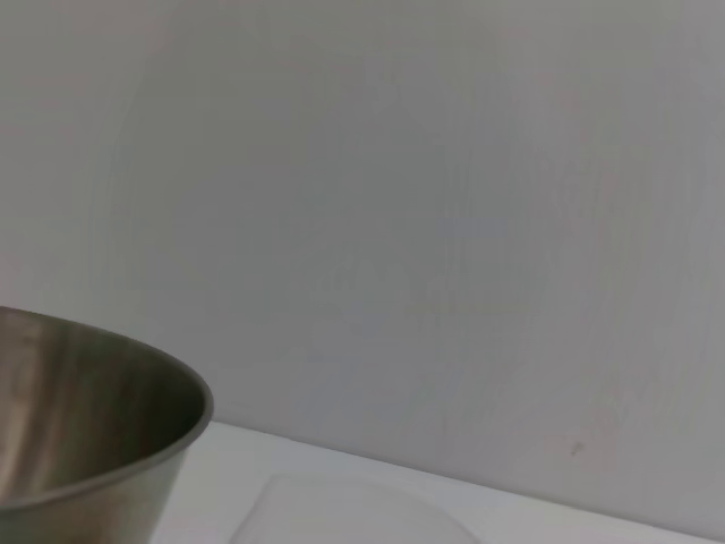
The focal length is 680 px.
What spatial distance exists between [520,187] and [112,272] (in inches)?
11.38

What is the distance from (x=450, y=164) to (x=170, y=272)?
0.685 ft

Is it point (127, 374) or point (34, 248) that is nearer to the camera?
point (127, 374)

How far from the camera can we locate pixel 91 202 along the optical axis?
48.5cm

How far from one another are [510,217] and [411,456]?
177 millimetres

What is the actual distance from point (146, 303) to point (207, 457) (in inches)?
4.74

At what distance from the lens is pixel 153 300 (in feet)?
1.607

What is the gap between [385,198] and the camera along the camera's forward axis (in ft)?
1.461

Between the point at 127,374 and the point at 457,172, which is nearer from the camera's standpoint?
the point at 127,374

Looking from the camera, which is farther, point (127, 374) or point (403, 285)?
point (403, 285)

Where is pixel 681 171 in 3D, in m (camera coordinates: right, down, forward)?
(0.184, -0.060, 0.410)

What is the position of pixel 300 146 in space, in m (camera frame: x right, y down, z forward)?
(-0.046, -0.083, 0.450)

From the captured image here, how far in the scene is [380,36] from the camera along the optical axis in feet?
1.400

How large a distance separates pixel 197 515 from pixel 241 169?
0.218m

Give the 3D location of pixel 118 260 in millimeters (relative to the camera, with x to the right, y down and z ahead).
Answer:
(-178, -10, 489)

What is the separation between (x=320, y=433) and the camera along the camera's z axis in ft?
1.586

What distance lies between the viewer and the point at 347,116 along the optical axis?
1.443 feet

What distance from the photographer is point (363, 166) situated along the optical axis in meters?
0.444

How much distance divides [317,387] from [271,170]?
0.499 feet

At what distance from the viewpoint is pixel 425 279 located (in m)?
0.451

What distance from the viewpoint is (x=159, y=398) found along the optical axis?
27.5 centimetres
